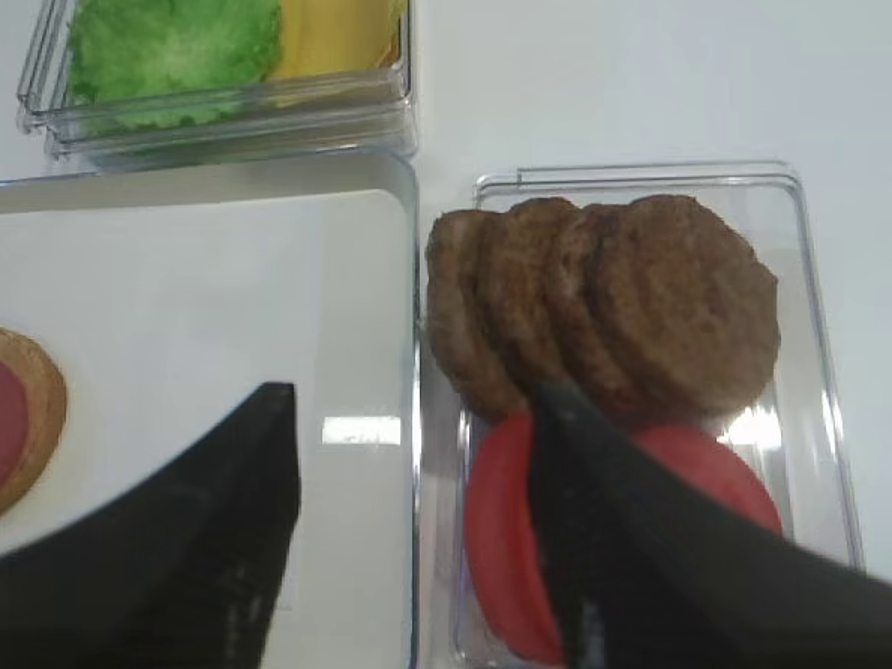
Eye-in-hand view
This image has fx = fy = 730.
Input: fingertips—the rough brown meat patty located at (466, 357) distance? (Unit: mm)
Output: 142 millimeters
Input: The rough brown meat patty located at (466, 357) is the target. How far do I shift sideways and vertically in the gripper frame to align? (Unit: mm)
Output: right 19 millimeters, down 52 millimeters
